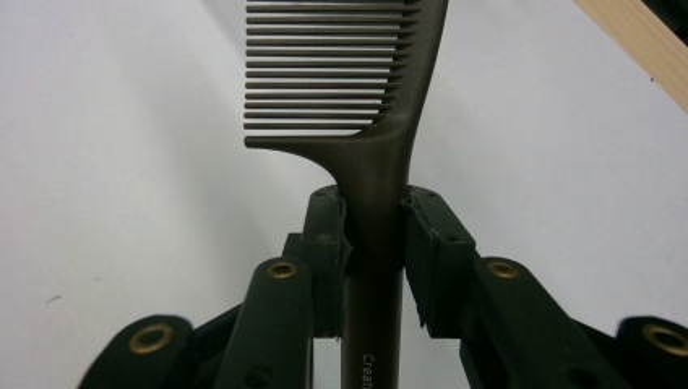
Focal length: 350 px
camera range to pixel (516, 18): 24.9 centimeters
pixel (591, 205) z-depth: 21.4 centimeters
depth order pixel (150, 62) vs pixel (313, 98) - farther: pixel (150, 62)
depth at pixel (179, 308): 16.6 centimeters
